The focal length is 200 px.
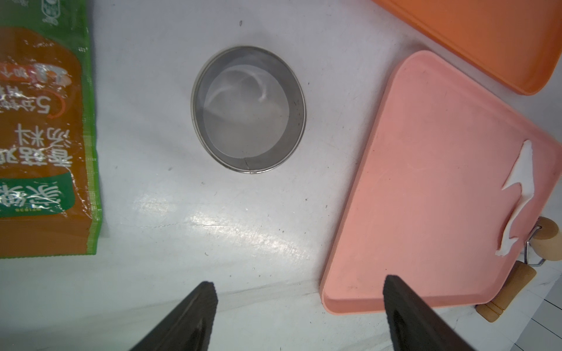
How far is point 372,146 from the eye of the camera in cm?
19.1

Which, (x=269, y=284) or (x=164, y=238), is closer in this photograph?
(x=164, y=238)

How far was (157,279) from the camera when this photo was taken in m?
0.16

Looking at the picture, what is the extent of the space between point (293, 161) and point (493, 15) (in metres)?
0.25

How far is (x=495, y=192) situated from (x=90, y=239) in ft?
1.57

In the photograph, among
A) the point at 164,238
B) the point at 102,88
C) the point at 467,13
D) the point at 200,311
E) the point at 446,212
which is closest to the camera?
the point at 200,311

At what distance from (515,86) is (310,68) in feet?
0.90

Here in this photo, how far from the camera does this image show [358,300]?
0.26 metres

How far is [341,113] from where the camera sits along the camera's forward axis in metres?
0.18

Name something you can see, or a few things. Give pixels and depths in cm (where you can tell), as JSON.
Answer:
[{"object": "steel ring cutter", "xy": [247, 109]}, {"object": "wooden rolling pin", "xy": [511, 285], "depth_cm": 36.1}]

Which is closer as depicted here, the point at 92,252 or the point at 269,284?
the point at 92,252

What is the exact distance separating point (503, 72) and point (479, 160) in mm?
100

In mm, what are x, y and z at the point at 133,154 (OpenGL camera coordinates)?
(-104, 13, -134)

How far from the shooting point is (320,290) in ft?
0.73

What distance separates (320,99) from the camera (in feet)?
0.55

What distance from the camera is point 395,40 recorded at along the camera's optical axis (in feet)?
0.57

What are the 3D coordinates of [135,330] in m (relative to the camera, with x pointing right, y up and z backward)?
(-0.129, -0.126, -0.169)

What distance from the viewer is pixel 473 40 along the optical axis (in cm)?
20.2
